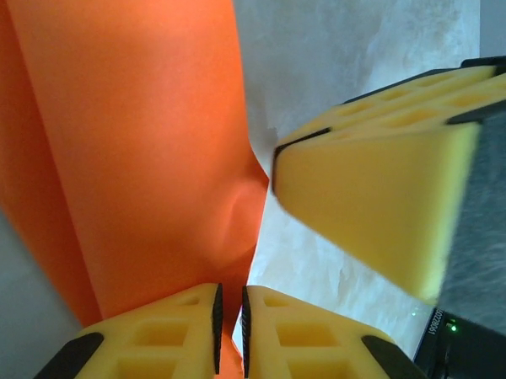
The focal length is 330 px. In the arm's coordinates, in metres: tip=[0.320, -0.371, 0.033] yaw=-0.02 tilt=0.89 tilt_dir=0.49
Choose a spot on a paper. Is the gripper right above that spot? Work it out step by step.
Paper: pixel (135, 144)
Spot straight below the gripper: (202, 288)
Error right in the image ≈ -0.023 m
Error up in the image ≈ 0.045 m
Image right, in the arm's axes = (cos(yaw), sin(yaw)) = (cos(-0.02), sin(-0.02)) = (1.000, -0.020)
Image up, in the arm's axes = (-sin(yaw), cos(yaw)) = (0.020, 1.000)
Move = error right × image right + error up × image up = -0.023 × (1.000, -0.020) + 0.045 × (0.020, 1.000) = (-0.022, 0.045) m
Target = tip + move = (0.320, -0.371) + (-0.022, 0.045) = (0.298, -0.326) m
Length of the move = √((-0.022)² + 0.045²) = 0.050 m
Lined up (within 0.02 m)? 0.050 ≥ 0.02, so no
